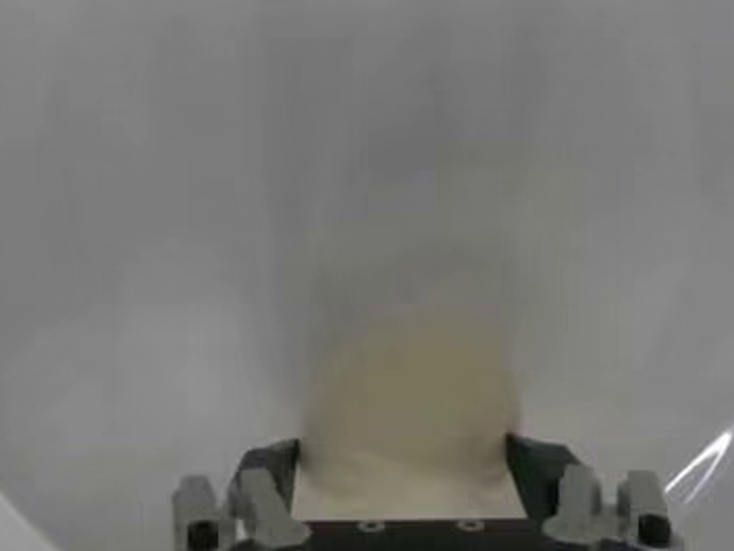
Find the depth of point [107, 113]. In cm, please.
~21.0 centimeters
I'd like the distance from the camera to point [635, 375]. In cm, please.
~26.2 centimeters
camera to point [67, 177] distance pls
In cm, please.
~20.9 centimeters
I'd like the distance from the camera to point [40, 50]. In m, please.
~0.202 meters
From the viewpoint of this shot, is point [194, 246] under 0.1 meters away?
nope
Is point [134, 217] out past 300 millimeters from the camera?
nope
